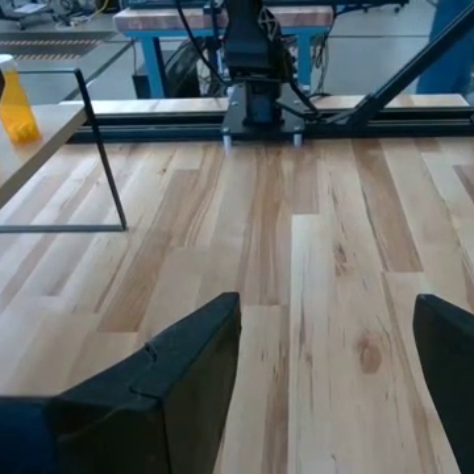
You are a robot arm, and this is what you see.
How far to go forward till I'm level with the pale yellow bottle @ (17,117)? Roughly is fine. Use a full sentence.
The forward distance from the fingertips along the gripper's pointing direction to the pale yellow bottle @ (17,117) is 0.25 meters.
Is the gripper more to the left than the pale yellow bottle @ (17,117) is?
no
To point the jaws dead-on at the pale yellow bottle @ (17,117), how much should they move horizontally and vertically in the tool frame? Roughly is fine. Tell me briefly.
You'd move 0.23 meters left and 0.03 meters up.
